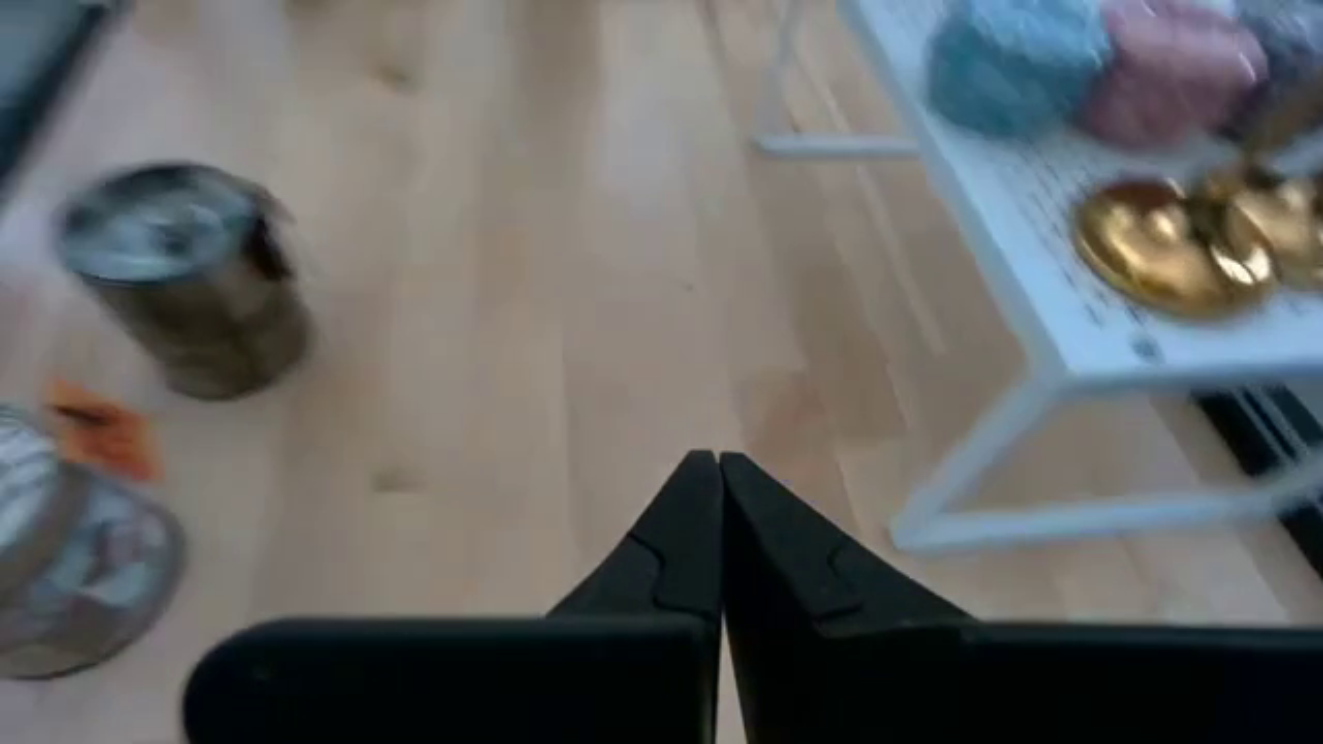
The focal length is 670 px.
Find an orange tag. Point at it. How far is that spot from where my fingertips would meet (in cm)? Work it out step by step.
Where the fingertips would meet: pixel (724, 483), depth ≈ 10.9 cm
Orange tag: pixel (104, 432), depth ≈ 24.1 cm
Forward = object depth − fingertip depth = 24.1 − 10.9 = 13.2 cm
Right of the fingertips ≈ -21.3 cm
Down from the fingertips ≈ 0.5 cm
Distance = √(forward² + right² + down²) = √(13.2² + (-21.3)² + 0.5²) = 25.1 cm
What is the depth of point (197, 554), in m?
0.29
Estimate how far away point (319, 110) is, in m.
0.47
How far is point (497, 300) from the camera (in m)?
0.39
